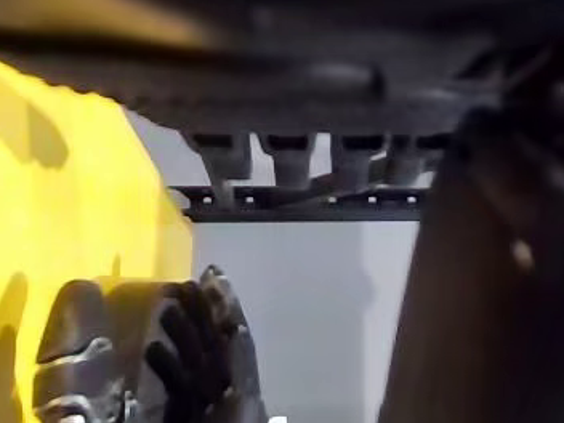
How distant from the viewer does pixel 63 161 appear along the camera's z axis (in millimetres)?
253

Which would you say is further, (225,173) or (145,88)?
(225,173)

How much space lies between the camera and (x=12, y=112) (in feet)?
0.693

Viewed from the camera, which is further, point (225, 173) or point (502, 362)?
point (225, 173)

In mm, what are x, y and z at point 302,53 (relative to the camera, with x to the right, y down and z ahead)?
(2, -17, 51)

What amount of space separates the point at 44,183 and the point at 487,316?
0.747 feet

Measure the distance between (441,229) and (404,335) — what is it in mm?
17

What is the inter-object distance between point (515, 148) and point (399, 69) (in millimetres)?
15

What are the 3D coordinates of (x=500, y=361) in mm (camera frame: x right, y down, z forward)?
(25, 17, 52)

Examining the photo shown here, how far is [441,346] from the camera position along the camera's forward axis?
0.196 feet

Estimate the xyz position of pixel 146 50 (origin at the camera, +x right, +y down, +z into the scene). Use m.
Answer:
(-0.014, -0.017, 0.054)

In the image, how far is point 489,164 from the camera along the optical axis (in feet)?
0.175

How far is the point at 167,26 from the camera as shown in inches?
1.99

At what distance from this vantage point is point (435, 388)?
61 millimetres

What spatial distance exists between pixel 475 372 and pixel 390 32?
0.130 feet

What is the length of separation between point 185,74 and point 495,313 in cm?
4.5

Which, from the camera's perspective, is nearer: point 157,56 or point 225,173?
point 157,56

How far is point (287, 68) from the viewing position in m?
0.053

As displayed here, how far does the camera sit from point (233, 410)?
227mm

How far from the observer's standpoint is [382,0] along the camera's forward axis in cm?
4.6
